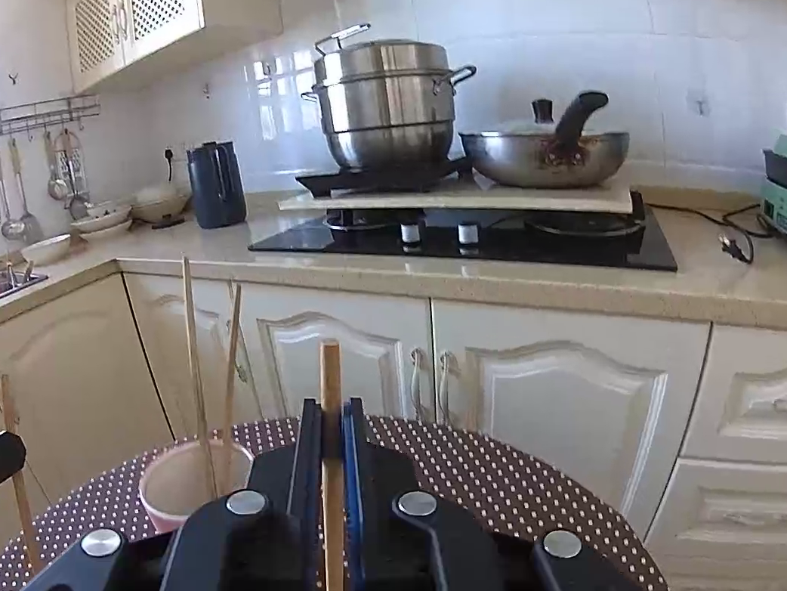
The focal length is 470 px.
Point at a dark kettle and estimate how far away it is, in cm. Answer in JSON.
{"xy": [217, 190], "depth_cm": 120.2}
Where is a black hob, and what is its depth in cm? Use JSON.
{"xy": [632, 240], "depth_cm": 64.8}
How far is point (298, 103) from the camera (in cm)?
134.2
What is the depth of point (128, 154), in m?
1.652
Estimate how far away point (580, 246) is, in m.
0.664
